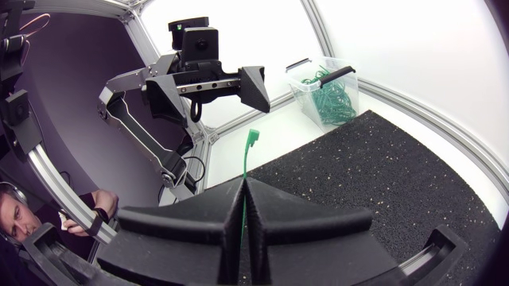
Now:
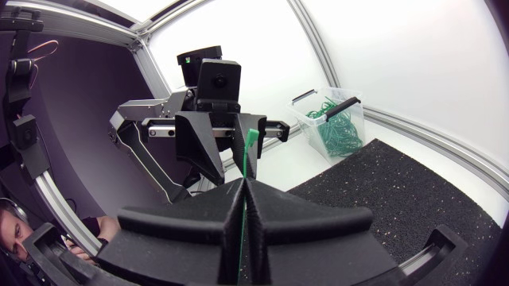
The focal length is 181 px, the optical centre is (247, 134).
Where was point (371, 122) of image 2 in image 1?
[364, 94]
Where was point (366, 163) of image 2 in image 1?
[359, 132]
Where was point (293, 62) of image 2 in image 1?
[287, 31]
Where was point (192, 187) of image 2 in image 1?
[185, 155]
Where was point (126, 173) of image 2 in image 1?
[119, 147]
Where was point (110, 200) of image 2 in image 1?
[104, 175]
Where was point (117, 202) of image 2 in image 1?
[111, 177]
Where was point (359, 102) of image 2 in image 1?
[353, 71]
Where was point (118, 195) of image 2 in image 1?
[111, 169]
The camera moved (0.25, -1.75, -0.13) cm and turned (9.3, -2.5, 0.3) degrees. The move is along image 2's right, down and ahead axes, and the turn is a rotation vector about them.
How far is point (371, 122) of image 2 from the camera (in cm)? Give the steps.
In image 1: (364, 94)
Lens distortion: too large to triangulate
Depth ≈ 57.6 cm
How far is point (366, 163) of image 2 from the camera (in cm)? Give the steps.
In image 1: (359, 132)
Lens distortion: too large to triangulate
Depth ≈ 41.1 cm
